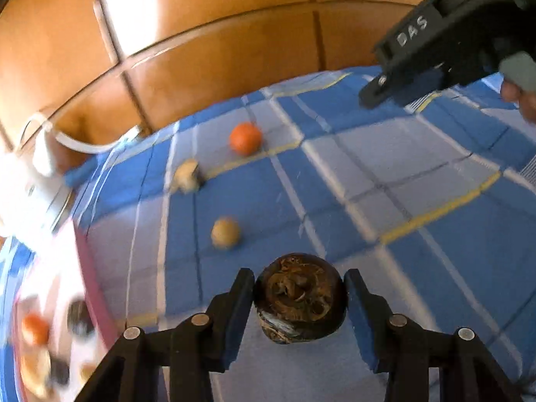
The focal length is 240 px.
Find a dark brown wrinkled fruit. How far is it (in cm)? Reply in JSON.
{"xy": [300, 298], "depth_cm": 10.2}
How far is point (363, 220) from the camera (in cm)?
18.4
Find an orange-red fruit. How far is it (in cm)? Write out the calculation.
Position in the image: (245, 138)
Endpoints: (234, 151), (258, 127)
Span in pixels = sqrt((258 - 234)^2 + (151 - 127)^2) = 34 px
True span: about 3.8 cm
Distance from the camera = focal length * true span / span in pixels = 240 * 3.8 / 34 = 26.8 cm
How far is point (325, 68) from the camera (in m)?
0.45
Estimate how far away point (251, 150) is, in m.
0.26
